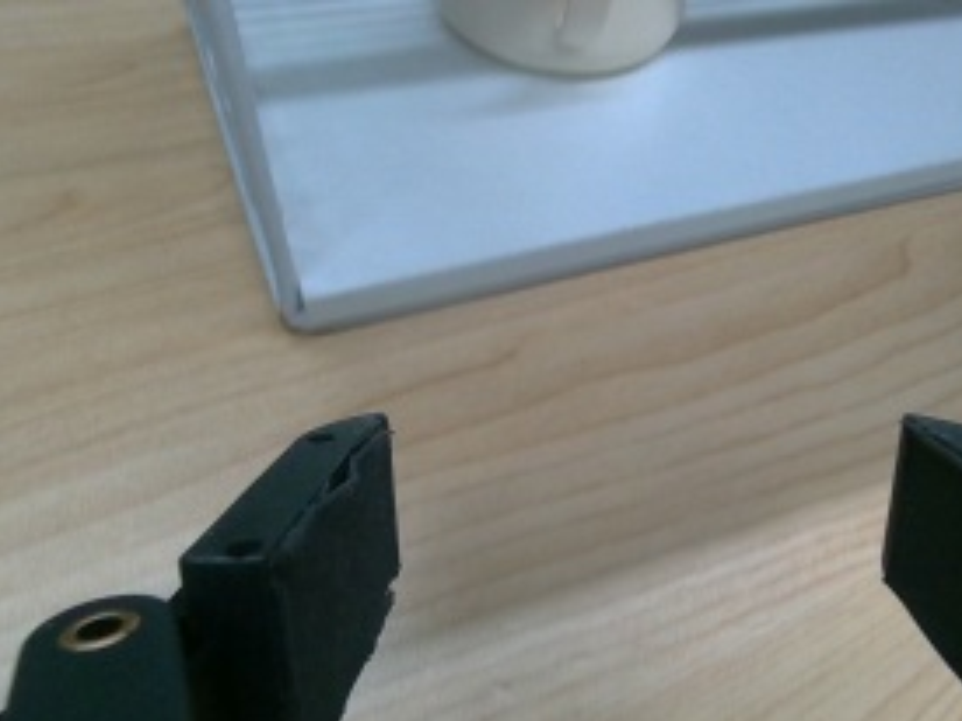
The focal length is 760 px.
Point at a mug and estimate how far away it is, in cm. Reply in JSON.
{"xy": [557, 36], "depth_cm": 23.5}
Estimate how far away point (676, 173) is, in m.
0.223
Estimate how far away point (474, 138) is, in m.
0.221
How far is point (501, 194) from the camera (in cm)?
20.9
